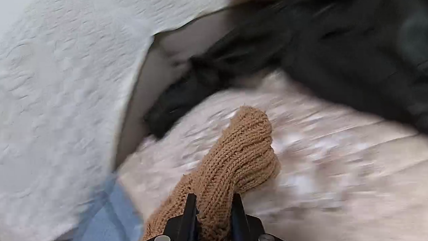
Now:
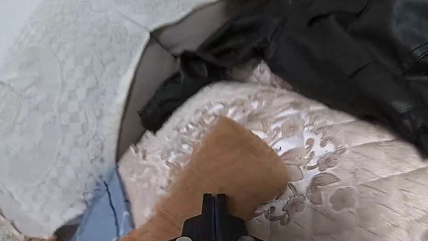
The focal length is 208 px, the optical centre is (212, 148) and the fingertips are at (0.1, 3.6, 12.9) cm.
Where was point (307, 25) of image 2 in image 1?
[323, 37]
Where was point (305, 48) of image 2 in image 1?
[325, 60]
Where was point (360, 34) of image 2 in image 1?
[375, 48]
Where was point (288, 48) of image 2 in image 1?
[308, 58]
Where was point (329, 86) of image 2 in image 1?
[354, 94]
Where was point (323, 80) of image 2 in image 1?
[347, 88]
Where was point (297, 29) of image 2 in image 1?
[314, 41]
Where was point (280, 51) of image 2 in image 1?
[299, 61]
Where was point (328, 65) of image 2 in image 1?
[350, 75]
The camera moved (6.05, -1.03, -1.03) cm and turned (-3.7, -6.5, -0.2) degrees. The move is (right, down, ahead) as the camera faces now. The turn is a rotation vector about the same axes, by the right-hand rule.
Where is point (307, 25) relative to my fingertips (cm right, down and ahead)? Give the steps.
Same point in image 1: (323, 37)
Lens distortion: too large to triangulate
Depth ≈ 20.8 cm
Right of the camera ≈ 12.2 cm
Down from the camera ≈ -15.6 cm
From the fingertips = (right, down, depth) - fingertips = (12.2, -15.6, 20.8) - (0.1, 3.6, 12.9) = (12.1, -19.2, 7.9) cm
Between the fingers? no
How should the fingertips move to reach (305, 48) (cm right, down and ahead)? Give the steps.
Same point in image 1: (325, 60)
Lens distortion: too large to triangulate
Depth ≈ 20.2 cm
Right of the camera ≈ 10.8 cm
Down from the camera ≈ -11.5 cm
From the fingertips = (right, down, depth) - fingertips = (10.8, -11.5, 20.2) - (0.1, 3.6, 12.9) = (10.7, -15.1, 7.3) cm
Between the fingers? no
